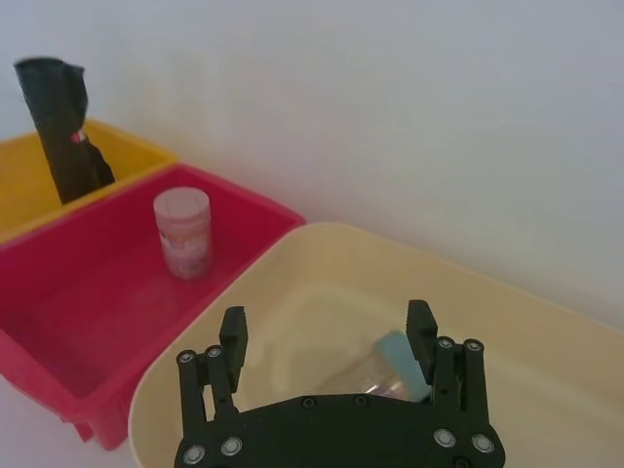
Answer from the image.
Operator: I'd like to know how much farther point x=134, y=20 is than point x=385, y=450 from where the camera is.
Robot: Depth difference is 35.1 centimetres.
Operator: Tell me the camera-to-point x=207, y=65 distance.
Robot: Somewhere near 42.3 centimetres.
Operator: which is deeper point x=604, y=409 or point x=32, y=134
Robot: Point x=32, y=134.
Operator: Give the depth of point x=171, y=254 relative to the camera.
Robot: That's 35.7 centimetres.
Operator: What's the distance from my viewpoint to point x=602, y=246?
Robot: Somewhere near 30.4 centimetres.
